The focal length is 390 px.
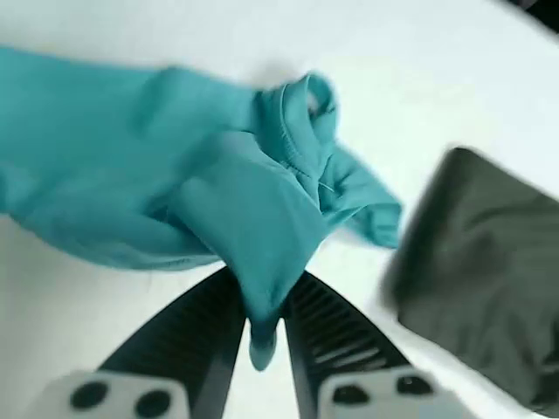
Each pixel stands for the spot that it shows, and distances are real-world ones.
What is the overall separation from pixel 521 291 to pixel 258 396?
0.206m

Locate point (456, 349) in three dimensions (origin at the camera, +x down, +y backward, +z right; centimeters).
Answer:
(10.1, -28.5, 12.1)

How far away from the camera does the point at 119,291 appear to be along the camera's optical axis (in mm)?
272

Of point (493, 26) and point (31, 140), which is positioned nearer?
point (31, 140)

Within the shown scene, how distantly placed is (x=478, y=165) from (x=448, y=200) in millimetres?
38

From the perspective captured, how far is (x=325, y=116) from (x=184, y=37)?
5.08 inches

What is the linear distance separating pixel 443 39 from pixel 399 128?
0.091 meters

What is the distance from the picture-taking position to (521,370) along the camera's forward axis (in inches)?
11.43

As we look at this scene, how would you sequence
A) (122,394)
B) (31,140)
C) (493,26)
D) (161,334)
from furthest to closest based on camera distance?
1. (493,26)
2. (31,140)
3. (161,334)
4. (122,394)

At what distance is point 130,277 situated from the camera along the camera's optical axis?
10.81 inches

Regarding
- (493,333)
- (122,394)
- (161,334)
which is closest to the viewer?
(122,394)

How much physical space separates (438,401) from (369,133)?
0.267m

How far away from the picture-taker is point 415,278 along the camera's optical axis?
0.286m

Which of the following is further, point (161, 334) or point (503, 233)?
point (503, 233)

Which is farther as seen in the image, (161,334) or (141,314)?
(141,314)

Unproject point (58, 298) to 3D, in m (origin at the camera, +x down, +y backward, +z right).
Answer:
(0.060, -0.265, -0.154)

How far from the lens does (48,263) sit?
0.268 meters

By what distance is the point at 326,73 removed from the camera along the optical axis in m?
0.319

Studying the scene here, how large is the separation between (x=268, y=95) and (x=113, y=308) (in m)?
0.181

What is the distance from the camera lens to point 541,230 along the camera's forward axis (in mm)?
306

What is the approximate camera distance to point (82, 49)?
290mm

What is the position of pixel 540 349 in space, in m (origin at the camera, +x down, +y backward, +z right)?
(0.103, -0.291, 0.186)

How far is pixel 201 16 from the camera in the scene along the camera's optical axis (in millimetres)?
308
